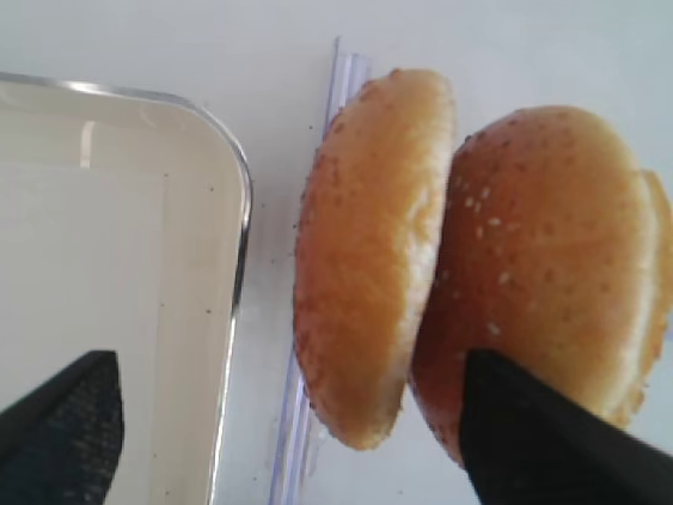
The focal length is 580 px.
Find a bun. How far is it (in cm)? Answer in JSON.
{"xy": [374, 198], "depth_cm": 10.8}
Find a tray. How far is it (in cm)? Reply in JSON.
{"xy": [79, 210], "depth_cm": 20.1}
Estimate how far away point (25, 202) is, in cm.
20.1
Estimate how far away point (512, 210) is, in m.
0.12
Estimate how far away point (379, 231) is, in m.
0.11
